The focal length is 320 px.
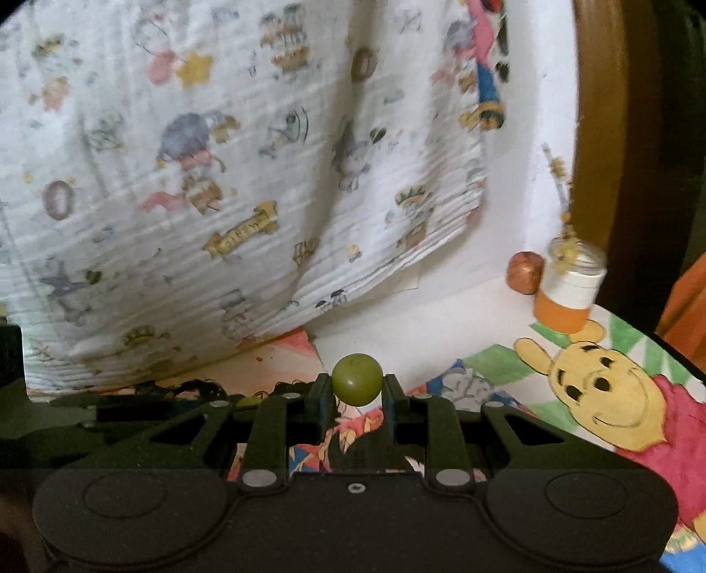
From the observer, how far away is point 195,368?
1.102 feet

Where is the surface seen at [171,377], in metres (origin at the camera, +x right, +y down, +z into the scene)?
(-0.207, 0.082, 0.323)

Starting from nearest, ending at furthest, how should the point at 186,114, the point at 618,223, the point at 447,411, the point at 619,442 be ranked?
the point at 447,411
the point at 186,114
the point at 619,442
the point at 618,223

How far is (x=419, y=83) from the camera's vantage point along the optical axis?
0.268 m

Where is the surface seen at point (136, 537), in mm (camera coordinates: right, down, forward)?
(-33, 35, 32)

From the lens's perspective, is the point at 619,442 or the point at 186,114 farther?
the point at 619,442

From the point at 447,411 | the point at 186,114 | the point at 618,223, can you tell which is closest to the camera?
the point at 447,411

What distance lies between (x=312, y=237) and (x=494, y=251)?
29.2cm

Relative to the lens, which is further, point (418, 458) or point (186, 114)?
point (418, 458)

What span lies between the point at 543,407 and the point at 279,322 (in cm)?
28.6

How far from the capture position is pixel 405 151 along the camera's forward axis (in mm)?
298

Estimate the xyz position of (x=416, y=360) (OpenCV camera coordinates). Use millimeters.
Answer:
(65, 62, 354)

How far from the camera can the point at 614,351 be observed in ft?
1.051

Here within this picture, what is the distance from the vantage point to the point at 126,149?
0.615 ft

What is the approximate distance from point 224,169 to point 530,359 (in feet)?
1.200

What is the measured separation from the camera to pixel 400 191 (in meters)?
0.313

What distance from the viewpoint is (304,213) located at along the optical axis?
0.284m

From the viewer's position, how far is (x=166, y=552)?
0.031 meters

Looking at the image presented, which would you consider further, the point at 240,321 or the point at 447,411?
the point at 240,321

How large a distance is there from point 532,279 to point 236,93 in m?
0.423

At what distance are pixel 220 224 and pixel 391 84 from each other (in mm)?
207

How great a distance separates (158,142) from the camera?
198mm

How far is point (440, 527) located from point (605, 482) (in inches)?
1.37
